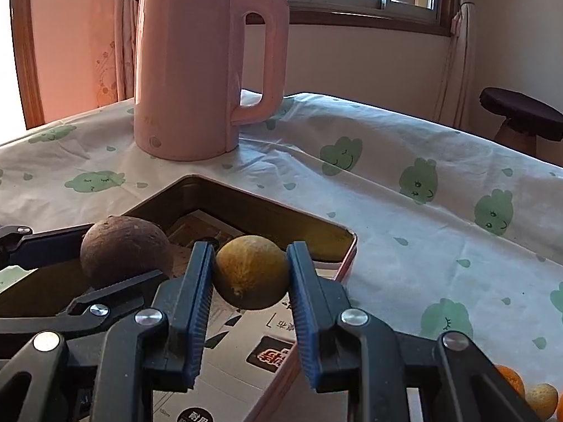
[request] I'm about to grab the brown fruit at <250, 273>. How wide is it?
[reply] 0.025 metres
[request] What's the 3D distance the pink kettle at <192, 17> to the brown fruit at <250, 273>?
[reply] 0.308 metres
